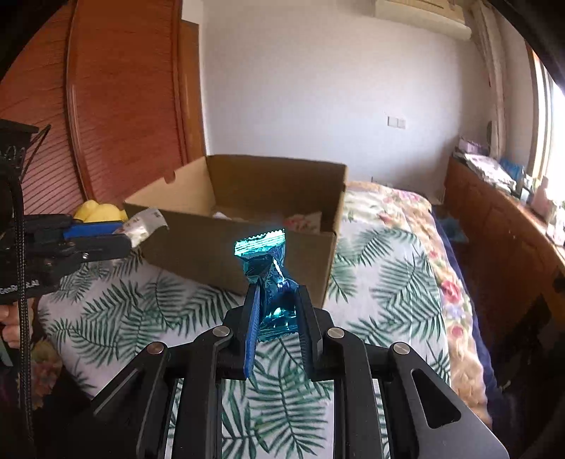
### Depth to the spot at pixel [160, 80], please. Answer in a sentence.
The distance between the lens and the spot at pixel [160, 80] is 85.6cm.

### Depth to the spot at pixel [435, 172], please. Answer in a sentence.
The distance between the lens and the spot at pixel [435, 172] is 161.4cm.

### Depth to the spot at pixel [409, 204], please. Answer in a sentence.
The distance between the lens and the spot at pixel [409, 204] is 104.8cm.

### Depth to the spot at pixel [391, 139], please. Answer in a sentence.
The distance between the lens and the spot at pixel [391, 139] is 163.8cm.

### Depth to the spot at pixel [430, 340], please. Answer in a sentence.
The distance between the lens and the spot at pixel [430, 340] is 19.8cm.

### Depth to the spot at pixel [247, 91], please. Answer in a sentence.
The distance between the lens and the spot at pixel [247, 91] is 179.0cm.

